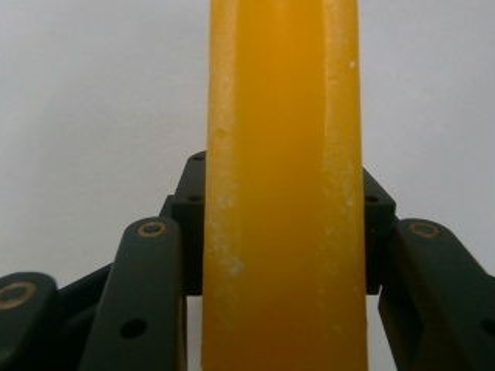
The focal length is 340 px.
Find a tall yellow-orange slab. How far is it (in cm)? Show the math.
Location: (285, 316)
Opposite edges: (208, 185), (361, 185)
Size in pixels = 361 - 208 = 153 px
Real size ≈ 3.4 cm
Distance = focal length × real size / size in pixels = 340 × 3.4 / 153 = 7.6 cm
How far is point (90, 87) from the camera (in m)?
0.158
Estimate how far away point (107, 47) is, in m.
0.161
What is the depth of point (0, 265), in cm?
14.2
